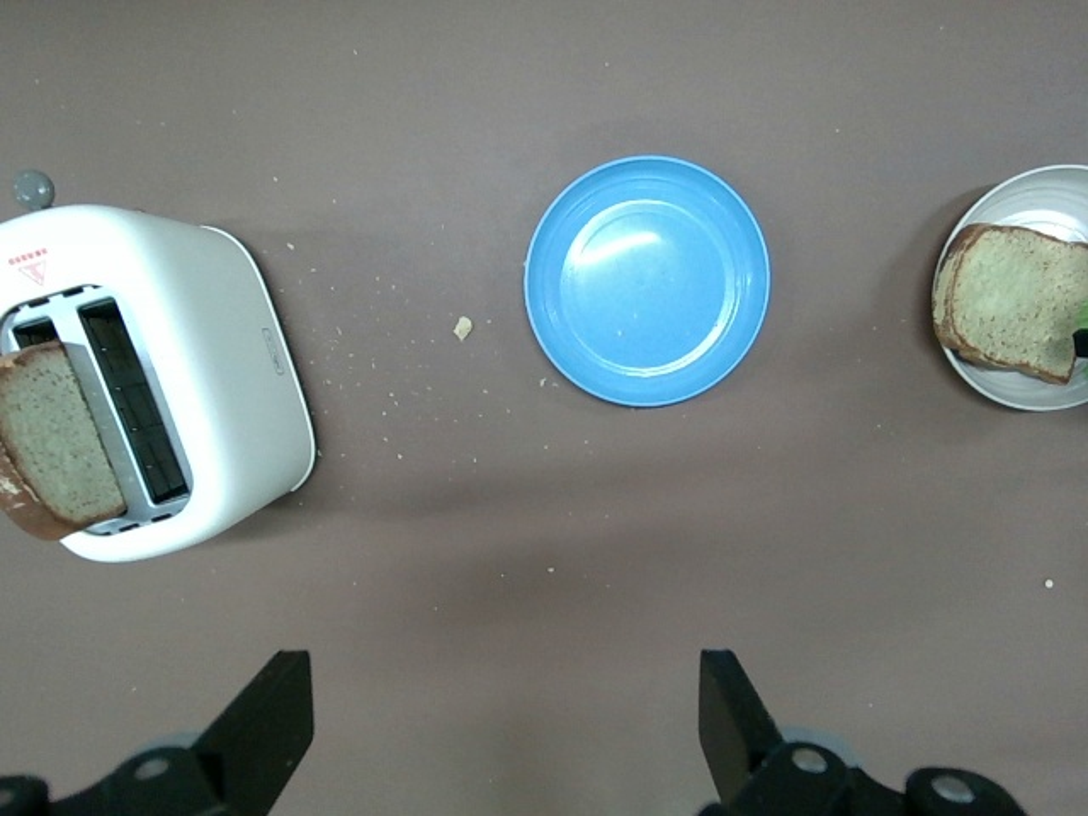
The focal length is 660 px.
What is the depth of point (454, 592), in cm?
58.9
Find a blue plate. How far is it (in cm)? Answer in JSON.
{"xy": [648, 267], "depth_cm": 54.1}
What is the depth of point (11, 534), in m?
0.58
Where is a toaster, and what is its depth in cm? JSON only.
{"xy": [157, 305], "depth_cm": 39.6}
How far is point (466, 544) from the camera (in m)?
0.58
